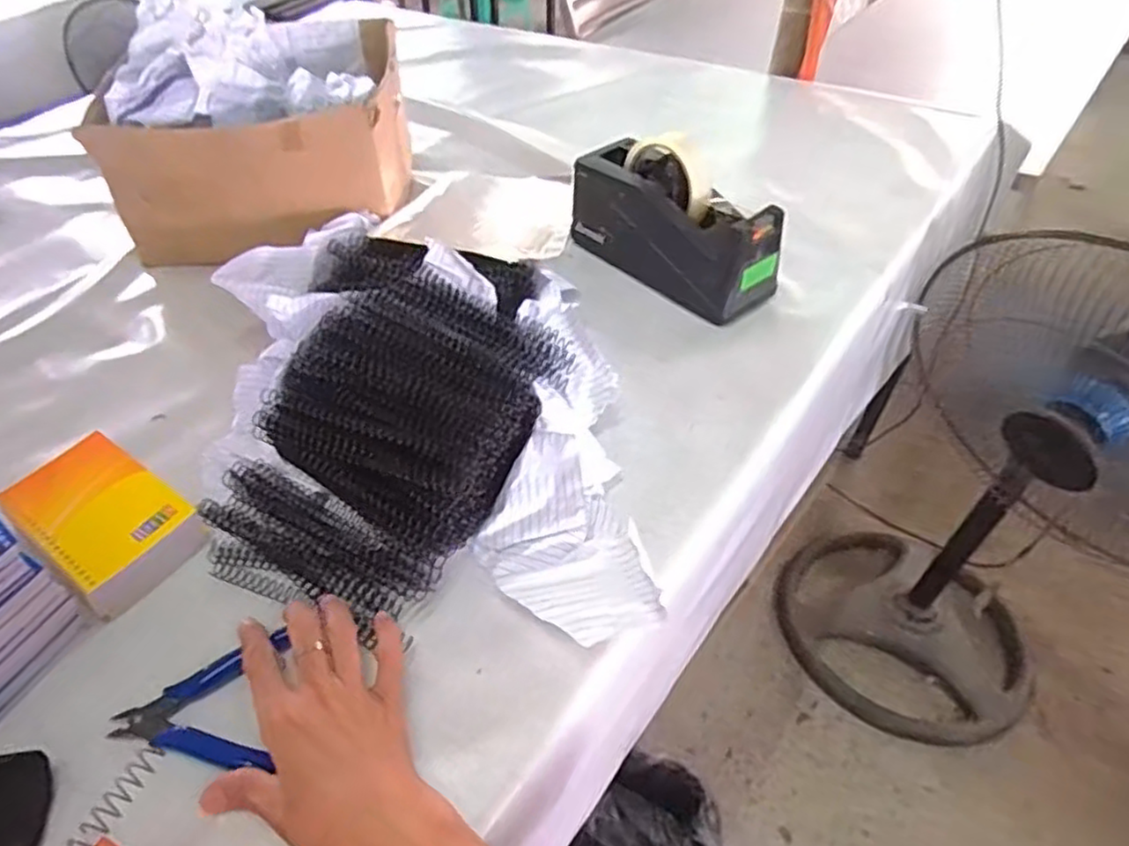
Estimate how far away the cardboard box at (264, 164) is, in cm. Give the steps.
Endpoints: (73, 136), (395, 47)
Actual size ≈ 35.1 cm
Size in the image = √((395 - 73)² + (136 - 47)²) = 334 px
Focal length ≈ 690 px
Depth = focal length · actual size / size in the image = 690 · 35.1 / 334 = 72.5 cm
